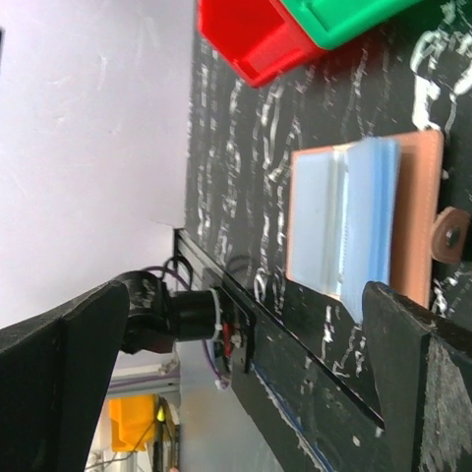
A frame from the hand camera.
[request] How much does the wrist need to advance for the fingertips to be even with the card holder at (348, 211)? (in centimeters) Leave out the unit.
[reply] 9.3
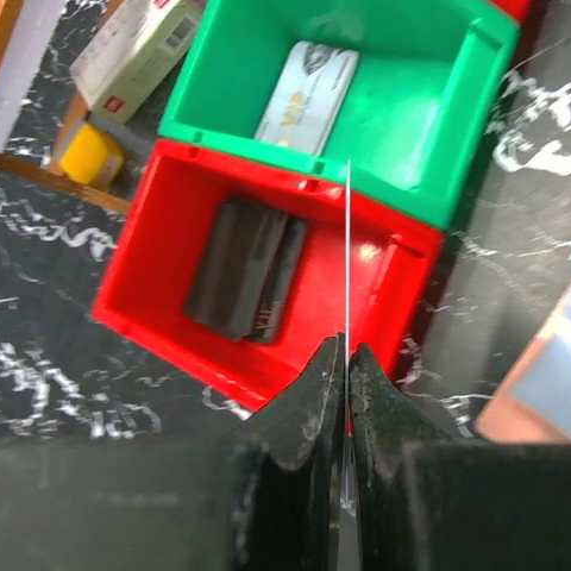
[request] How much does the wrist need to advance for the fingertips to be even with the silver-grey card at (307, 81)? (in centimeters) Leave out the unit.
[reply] 26.3
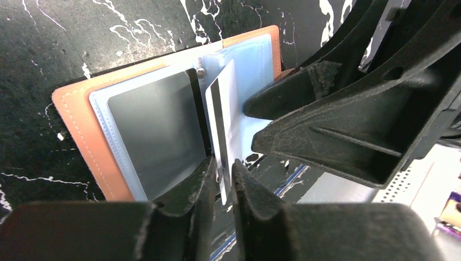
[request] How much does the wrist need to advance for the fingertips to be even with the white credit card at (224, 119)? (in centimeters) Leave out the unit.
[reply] 2.2
